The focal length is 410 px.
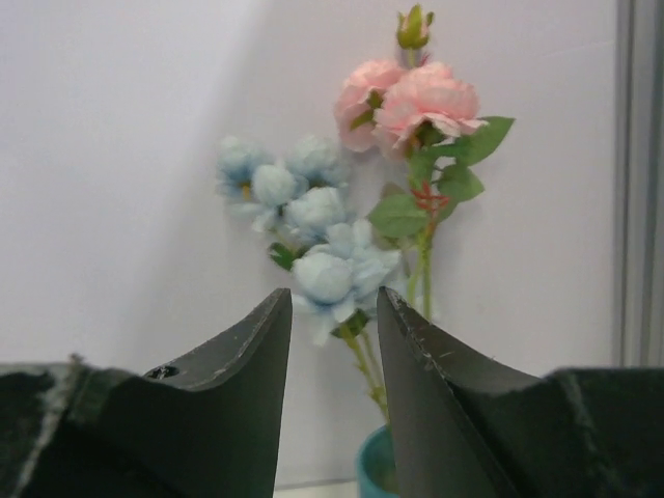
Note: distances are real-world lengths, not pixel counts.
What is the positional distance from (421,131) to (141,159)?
284 mm

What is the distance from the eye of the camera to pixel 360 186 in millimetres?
392

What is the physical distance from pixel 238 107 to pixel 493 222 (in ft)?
0.896

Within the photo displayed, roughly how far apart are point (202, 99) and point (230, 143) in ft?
0.200

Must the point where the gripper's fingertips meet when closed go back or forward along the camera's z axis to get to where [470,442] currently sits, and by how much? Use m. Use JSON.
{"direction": "back", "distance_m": 0.095}

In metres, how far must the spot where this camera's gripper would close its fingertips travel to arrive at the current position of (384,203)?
0.139

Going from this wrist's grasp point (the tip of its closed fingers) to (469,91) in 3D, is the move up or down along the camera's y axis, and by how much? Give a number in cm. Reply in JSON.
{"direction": "up", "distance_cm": 12.3}

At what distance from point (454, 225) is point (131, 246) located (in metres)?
0.345

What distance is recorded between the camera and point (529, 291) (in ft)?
1.420

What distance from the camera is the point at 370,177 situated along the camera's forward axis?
392 millimetres

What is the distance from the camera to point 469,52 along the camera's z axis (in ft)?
1.153

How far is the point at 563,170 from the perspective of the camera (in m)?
0.384

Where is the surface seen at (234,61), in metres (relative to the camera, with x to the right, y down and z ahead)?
(-0.092, -0.173, 0.366)

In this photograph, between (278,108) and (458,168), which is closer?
(458,168)

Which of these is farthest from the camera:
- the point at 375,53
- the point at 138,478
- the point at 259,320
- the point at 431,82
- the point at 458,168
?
the point at 375,53

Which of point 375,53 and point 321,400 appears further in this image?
point 321,400

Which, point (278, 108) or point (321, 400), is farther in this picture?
point (321, 400)

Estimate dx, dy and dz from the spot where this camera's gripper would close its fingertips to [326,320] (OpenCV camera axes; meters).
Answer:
(-0.006, 0.031, 0.135)

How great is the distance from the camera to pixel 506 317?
0.446 metres

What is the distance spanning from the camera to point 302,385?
0.491 meters

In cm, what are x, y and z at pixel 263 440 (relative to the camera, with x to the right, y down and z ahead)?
(-1.7, 4.2, 9.1)

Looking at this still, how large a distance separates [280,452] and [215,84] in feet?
1.475

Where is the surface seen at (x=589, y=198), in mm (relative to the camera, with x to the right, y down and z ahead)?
(247, -52, 393)

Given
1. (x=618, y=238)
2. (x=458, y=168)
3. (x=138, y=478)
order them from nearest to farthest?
(x=138, y=478), (x=458, y=168), (x=618, y=238)

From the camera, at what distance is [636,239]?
0.385m

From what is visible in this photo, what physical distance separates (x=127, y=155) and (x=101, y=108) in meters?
0.048

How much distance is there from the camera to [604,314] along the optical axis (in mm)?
438
